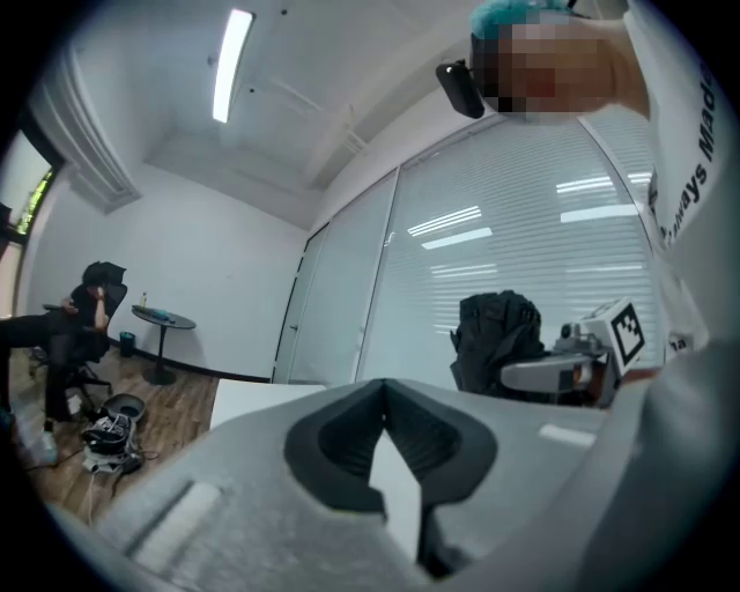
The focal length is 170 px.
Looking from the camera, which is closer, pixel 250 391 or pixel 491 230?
pixel 491 230

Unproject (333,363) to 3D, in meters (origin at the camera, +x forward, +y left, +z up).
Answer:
(1.048, 0.256, -0.430)

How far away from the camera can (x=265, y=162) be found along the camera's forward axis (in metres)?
2.197

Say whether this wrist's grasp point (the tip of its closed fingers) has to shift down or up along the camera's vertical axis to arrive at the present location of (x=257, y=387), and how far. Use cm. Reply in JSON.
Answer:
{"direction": "down", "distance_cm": 40.4}

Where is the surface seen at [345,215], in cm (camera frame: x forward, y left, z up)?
(166.3, 29.2, 81.4)

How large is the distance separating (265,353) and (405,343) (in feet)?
7.539

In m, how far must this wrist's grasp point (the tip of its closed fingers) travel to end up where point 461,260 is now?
0.633

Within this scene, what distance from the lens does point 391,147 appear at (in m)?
1.328

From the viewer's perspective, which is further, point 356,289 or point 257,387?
point 356,289

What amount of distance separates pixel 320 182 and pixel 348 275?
250.9 cm

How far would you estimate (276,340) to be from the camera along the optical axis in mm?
2287

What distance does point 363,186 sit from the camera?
148.9 cm

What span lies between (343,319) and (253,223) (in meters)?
2.234

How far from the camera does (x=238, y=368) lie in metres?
1.925

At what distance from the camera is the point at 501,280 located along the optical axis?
49.1cm

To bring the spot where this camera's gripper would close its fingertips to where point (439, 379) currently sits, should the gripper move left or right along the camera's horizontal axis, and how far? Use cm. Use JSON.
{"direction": "right", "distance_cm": 22.1}

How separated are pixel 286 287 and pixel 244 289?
0.588m

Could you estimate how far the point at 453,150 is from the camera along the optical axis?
792 millimetres

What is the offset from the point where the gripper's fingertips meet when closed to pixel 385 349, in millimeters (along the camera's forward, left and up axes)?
(664, -45, -193)

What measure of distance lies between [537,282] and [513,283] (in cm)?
7.1

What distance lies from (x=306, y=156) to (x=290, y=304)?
2264 mm

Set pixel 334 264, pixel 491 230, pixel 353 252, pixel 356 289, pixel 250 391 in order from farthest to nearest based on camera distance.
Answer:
pixel 334 264 > pixel 353 252 > pixel 356 289 > pixel 250 391 > pixel 491 230

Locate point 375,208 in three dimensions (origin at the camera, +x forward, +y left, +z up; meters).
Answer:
(1.219, -0.009, 0.650)

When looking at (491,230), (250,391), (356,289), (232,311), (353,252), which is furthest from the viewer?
(232,311)

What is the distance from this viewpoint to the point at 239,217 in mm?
2018

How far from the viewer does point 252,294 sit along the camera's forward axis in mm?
2128

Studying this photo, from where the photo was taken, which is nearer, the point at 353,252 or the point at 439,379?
the point at 439,379
